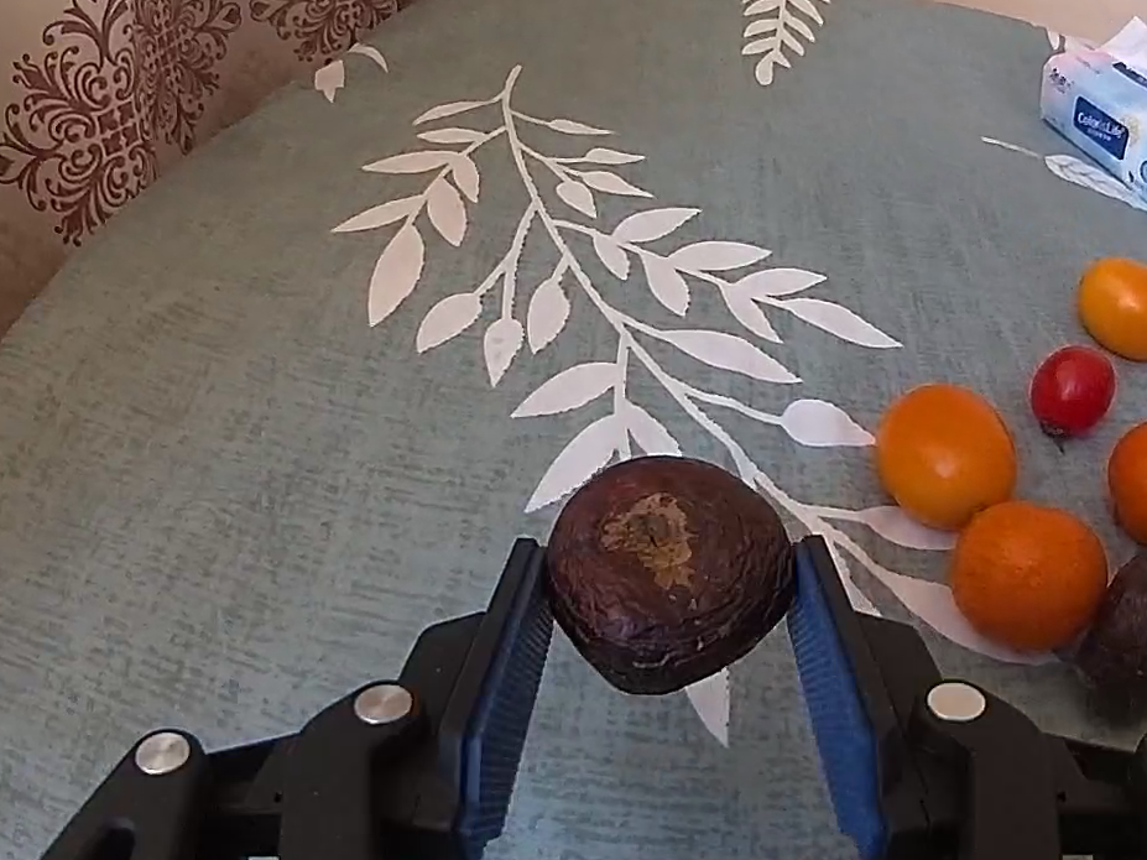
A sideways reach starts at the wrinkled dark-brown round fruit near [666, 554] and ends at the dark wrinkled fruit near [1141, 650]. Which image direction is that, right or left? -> Right.
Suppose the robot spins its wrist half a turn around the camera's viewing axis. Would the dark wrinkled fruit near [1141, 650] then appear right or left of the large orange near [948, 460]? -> Left.
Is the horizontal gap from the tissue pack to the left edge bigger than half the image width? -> Yes.
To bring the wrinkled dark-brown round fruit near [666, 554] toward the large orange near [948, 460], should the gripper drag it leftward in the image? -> No.
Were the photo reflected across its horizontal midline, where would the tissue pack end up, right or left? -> Right.
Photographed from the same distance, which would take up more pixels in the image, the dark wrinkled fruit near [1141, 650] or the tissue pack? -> The tissue pack.
